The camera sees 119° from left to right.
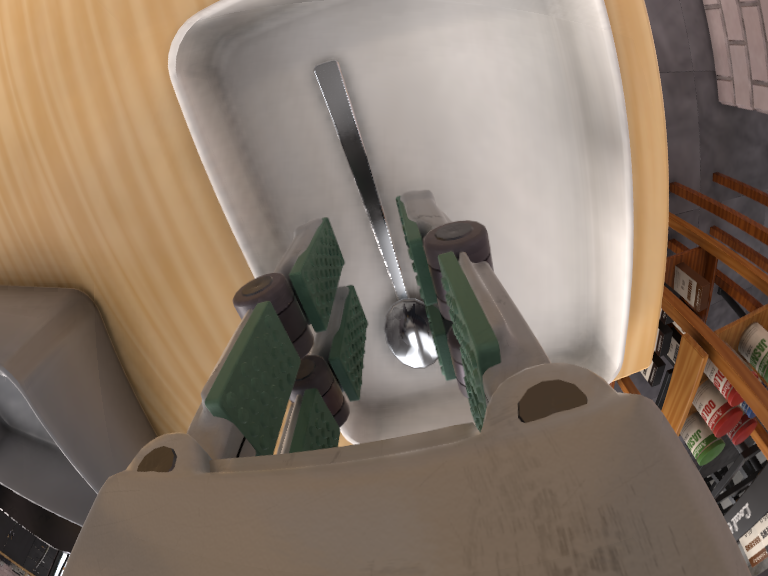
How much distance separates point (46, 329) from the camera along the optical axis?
0.16 metres

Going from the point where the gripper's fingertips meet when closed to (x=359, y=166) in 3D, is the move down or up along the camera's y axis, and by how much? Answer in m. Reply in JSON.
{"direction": "up", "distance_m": 0.054}

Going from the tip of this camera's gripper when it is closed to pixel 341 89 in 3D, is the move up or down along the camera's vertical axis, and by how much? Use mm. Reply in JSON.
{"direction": "up", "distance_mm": 85}

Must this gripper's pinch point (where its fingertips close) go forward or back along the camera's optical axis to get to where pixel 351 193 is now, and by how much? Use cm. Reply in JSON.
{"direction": "forward", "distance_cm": 3.9}

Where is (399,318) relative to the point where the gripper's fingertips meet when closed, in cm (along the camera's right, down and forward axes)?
(1.0, 1.7, 7.0)

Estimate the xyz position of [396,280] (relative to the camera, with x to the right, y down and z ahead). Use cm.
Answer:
(0.6, -0.4, 18.8)

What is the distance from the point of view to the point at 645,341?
0.22 meters

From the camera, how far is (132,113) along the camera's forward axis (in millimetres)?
147

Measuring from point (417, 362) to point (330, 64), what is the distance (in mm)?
163

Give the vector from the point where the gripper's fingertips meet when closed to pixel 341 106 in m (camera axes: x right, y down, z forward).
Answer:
(-0.017, -0.078, 0.017)

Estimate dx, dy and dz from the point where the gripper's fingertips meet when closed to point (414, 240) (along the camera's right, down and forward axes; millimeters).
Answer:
(9, -11, -38)

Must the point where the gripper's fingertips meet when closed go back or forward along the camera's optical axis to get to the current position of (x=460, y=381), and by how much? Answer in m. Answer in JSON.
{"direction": "back", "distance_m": 0.025}

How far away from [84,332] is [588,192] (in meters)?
0.31

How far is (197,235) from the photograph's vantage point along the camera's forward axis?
18.3cm

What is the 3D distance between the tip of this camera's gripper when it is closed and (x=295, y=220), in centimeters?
7.0

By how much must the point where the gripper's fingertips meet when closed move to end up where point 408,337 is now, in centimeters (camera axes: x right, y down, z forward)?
(1.5, 2.8, 7.8)

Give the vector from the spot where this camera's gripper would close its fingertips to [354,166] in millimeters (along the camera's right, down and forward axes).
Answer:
(-12, -54, 30)

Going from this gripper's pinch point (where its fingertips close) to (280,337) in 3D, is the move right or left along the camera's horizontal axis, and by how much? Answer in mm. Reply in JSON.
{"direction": "left", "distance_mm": 24}

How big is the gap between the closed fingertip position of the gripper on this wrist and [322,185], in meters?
0.07
